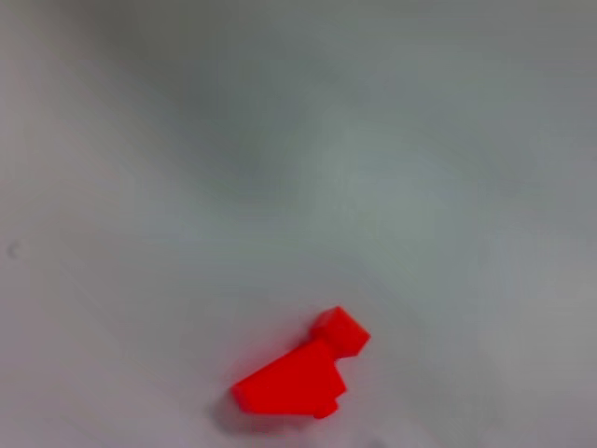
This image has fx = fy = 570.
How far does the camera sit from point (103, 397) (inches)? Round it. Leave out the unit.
7
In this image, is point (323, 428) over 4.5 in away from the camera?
yep
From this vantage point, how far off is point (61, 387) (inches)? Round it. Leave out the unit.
7
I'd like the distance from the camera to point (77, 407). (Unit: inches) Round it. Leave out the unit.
7
